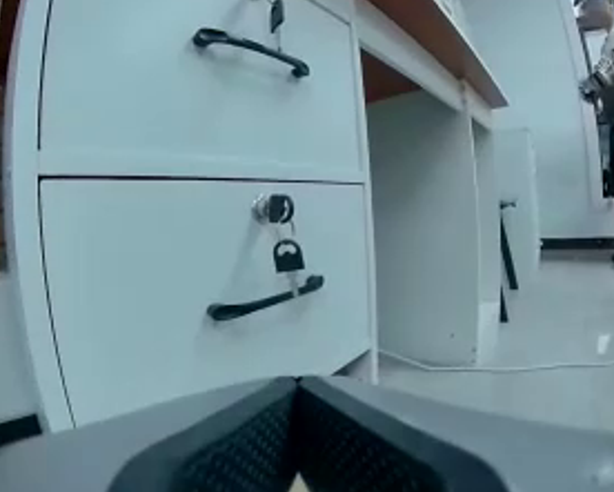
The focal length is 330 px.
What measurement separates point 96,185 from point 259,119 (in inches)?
5.27

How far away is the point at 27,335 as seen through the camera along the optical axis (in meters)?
0.134

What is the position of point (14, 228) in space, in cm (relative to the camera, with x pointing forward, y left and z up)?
(12.9, 14.1, 0.5)

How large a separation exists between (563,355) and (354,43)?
37.46 inches

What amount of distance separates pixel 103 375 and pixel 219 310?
0.081 m

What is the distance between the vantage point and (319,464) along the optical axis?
0.323ft

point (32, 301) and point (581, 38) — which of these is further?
point (581, 38)

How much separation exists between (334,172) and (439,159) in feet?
1.850

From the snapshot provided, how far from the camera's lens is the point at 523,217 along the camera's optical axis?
1.442 m

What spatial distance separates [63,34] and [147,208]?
0.110 m

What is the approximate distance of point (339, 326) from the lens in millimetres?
334

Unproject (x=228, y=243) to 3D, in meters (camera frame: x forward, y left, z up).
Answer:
(0.228, 0.054, 0.001)

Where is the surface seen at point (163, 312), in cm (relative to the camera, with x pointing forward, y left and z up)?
(19.3, 8.6, -4.2)

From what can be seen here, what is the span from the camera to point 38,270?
5.44 inches

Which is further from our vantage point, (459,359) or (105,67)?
(459,359)

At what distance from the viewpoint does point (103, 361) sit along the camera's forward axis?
165mm

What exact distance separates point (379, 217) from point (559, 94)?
243.9 cm

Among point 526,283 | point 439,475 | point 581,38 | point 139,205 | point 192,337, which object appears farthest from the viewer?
point 581,38

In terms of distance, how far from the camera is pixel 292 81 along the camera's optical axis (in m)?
0.272

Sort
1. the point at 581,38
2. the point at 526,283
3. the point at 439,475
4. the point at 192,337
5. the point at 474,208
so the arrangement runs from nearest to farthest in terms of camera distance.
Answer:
the point at 439,475, the point at 192,337, the point at 474,208, the point at 526,283, the point at 581,38

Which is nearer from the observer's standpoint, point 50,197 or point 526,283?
point 50,197

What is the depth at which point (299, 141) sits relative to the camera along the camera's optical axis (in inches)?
11.10

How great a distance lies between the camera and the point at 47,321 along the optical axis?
0.466 feet
